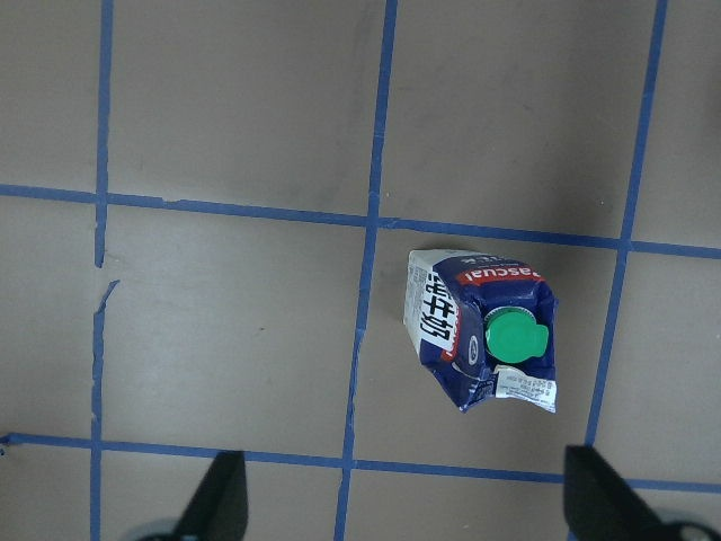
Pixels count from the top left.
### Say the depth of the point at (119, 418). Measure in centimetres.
50.3 cm

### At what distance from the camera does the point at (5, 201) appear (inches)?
18.4 in

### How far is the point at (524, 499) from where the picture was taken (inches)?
20.9 in

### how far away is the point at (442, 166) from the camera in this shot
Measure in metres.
0.475 m

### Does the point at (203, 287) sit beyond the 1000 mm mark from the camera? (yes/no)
no

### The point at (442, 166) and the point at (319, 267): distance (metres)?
0.146 m

